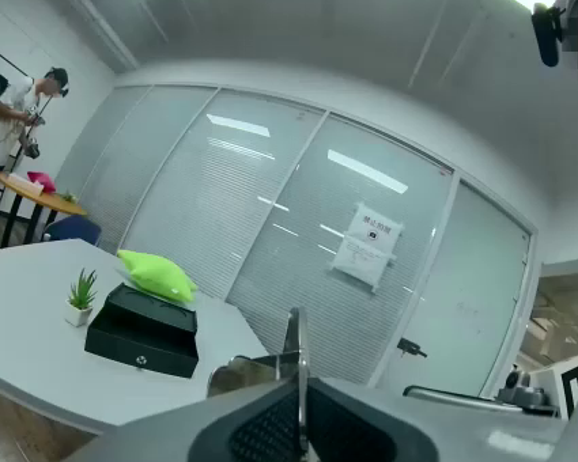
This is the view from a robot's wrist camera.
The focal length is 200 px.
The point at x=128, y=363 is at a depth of 29.3 centimeters.
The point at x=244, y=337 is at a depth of 76.2 centimeters.
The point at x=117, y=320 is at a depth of 37.8 centimeters.
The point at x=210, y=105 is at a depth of 179.3 centimeters.
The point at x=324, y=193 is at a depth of 137.2 centimeters.
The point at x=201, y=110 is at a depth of 178.3 centimeters.
